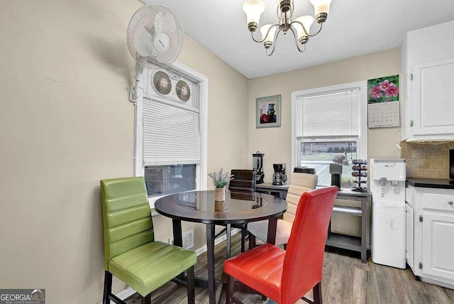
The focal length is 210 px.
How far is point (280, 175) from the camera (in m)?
3.262
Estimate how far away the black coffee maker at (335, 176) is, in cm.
277.0
